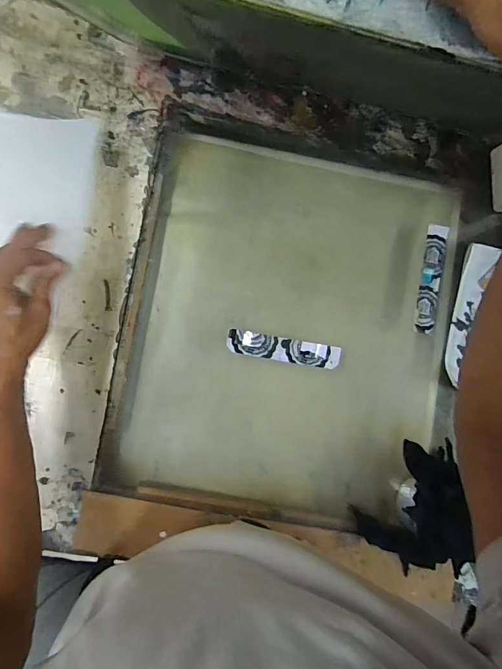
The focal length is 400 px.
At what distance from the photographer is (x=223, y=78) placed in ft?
1.753

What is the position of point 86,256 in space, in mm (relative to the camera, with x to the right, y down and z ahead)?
(-214, -101, 516)

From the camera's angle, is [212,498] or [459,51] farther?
[212,498]

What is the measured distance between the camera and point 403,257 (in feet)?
1.917

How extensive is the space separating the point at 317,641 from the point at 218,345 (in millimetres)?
379

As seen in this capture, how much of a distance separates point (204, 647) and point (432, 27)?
34.1 cm

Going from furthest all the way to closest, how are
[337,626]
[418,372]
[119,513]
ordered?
[418,372]
[119,513]
[337,626]

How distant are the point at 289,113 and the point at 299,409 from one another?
0.417 meters

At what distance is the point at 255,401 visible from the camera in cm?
57.9

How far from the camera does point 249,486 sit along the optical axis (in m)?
0.576

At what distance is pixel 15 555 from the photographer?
13.67 inches

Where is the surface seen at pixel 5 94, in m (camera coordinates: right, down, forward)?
(-0.312, -0.305, 0.505)

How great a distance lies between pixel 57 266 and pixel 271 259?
288 mm

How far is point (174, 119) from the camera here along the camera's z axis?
1.739 ft

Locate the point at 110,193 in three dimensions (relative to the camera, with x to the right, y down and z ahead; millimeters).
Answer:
(-184, -184, 520)

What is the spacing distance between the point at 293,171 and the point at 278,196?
3.9 cm

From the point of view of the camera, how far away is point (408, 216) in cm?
58.1

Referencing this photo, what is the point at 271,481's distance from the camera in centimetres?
57.9

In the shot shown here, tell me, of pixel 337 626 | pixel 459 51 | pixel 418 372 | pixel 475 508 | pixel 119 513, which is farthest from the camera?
pixel 418 372

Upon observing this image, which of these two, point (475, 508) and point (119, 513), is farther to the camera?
point (119, 513)

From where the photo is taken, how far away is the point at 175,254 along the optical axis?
559 mm

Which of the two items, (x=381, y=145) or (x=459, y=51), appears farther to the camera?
(x=381, y=145)

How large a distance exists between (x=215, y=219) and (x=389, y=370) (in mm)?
333
